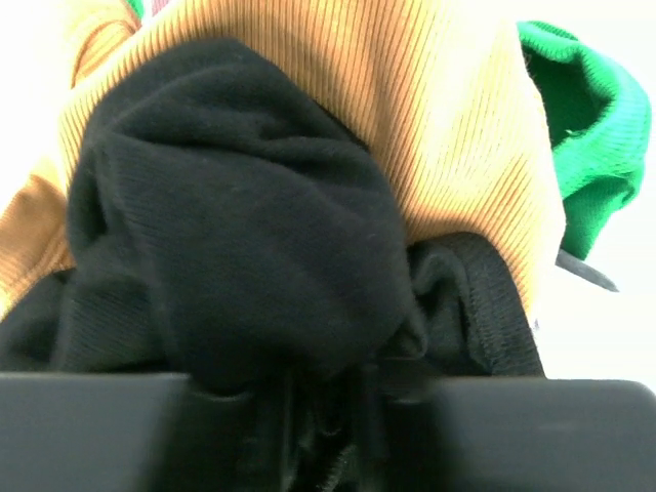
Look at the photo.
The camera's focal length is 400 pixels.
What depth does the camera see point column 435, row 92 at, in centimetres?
Around 9.0cm.
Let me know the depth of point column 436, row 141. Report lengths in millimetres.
That's 94mm.
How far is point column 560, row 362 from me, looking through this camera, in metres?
0.278m from the camera.
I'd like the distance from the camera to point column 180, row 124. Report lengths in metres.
It's roughly 0.077m from the lens.
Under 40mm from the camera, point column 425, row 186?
no
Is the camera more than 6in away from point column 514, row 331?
no
